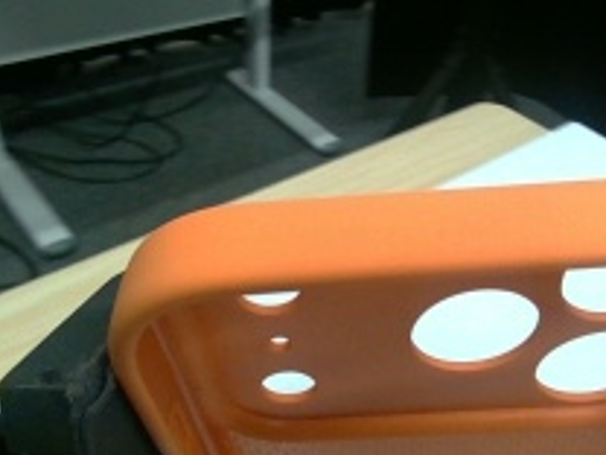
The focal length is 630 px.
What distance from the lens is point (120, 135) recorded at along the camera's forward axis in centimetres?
170.3

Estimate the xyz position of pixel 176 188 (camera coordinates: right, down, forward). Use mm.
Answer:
(-294, -92, 1549)

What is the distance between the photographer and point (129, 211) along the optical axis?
4.842ft

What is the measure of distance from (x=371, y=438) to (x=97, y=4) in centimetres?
163.5

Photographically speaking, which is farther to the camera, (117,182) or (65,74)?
(65,74)

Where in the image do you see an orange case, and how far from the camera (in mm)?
(464, 386), 80 mm

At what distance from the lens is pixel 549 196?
0.202 ft

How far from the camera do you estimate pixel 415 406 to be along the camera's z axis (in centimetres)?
8.3

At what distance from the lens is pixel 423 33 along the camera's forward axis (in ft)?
5.204

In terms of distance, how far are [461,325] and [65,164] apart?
54.97 inches

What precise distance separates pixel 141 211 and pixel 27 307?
1087 millimetres

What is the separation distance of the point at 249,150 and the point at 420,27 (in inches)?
21.21

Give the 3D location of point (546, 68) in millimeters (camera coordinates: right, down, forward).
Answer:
(491, -321, 1235)

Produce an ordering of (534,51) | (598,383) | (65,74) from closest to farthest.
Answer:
1. (598,383)
2. (534,51)
3. (65,74)

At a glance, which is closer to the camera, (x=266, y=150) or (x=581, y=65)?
(x=581, y=65)

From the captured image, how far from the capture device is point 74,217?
1449 mm

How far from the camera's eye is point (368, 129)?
1.797 m

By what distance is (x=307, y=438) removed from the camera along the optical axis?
0.276ft
